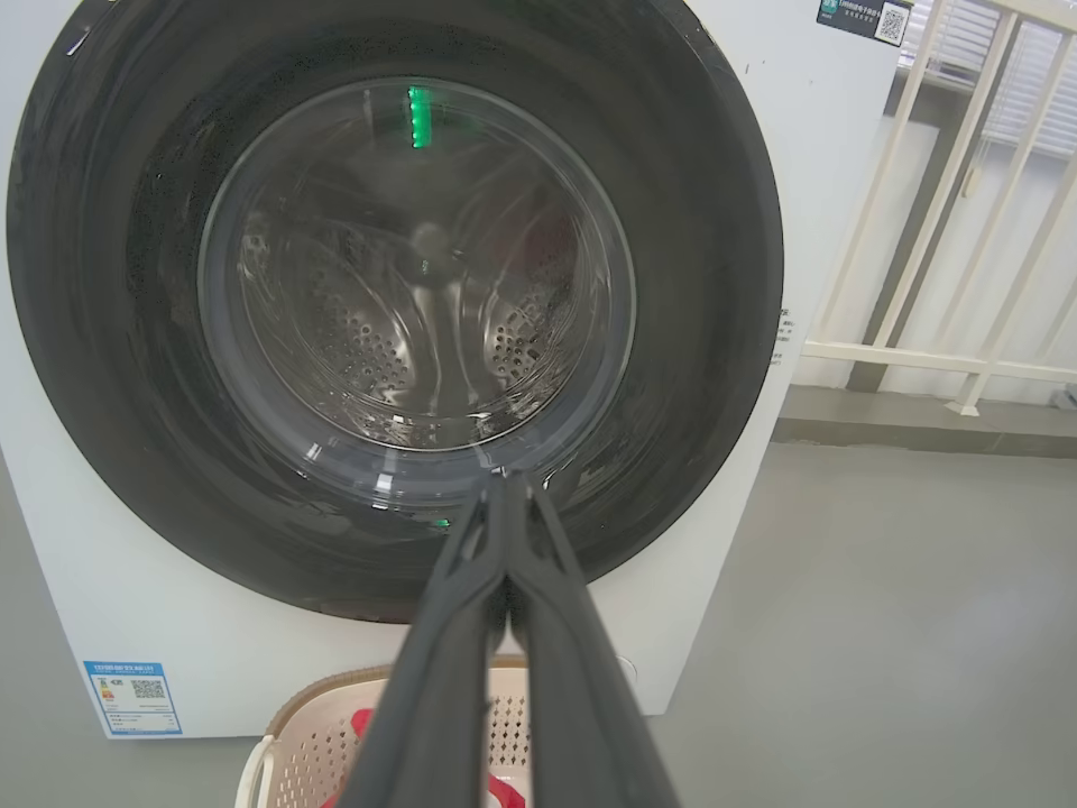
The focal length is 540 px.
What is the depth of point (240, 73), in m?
0.296
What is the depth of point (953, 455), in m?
1.609
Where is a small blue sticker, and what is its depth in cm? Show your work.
Position in the image: (127, 682)
Endpoints: (95, 698), (172, 698)
Size in the image = 172 - 95 = 77 px
True size ≈ 7.5 cm
Distance = focal length · true size / size in the image = 540 · 7.5 / 77 = 52.6 cm
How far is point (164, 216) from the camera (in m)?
0.328
